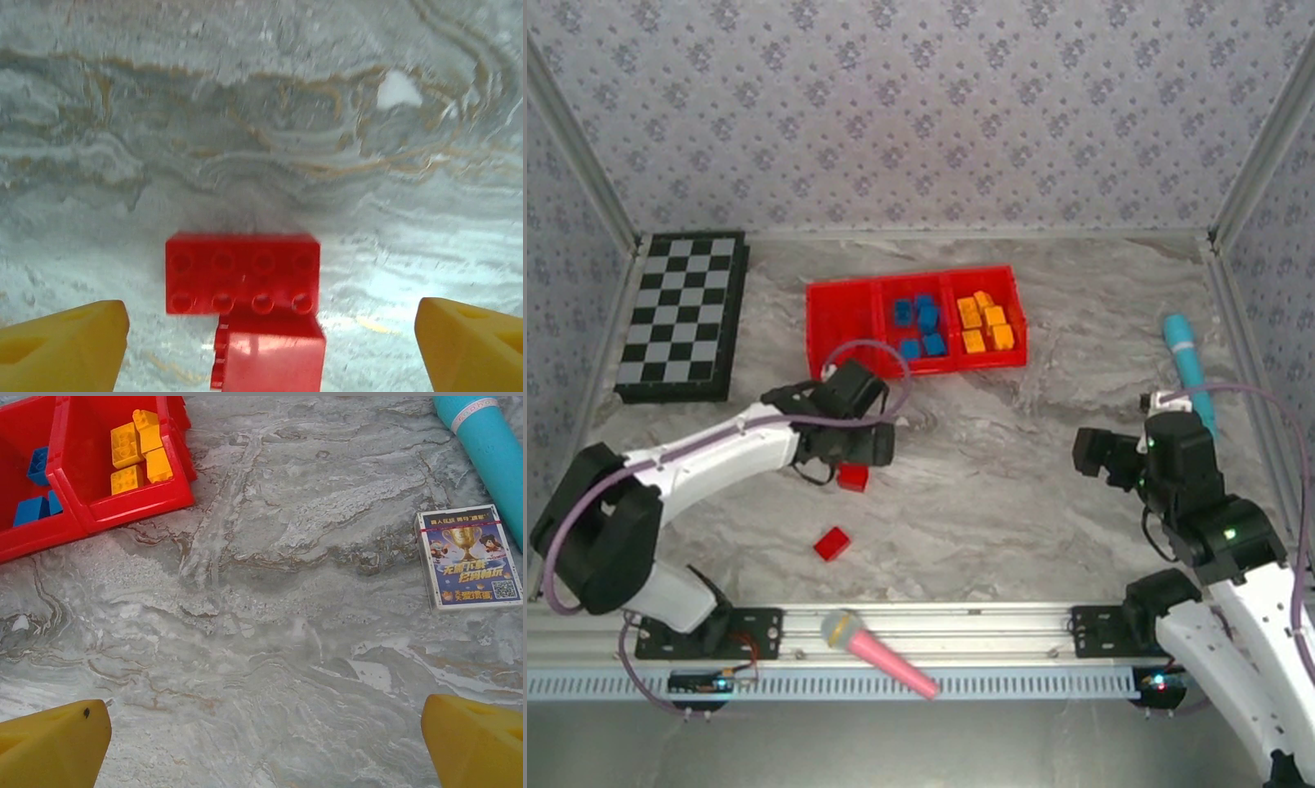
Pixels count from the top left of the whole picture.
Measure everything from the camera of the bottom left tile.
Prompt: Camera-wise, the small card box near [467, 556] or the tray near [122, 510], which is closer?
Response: The small card box

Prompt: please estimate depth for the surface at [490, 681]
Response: ~22.9cm

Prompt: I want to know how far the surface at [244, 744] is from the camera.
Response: ~24.9cm

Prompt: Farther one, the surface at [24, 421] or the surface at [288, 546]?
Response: The surface at [24, 421]

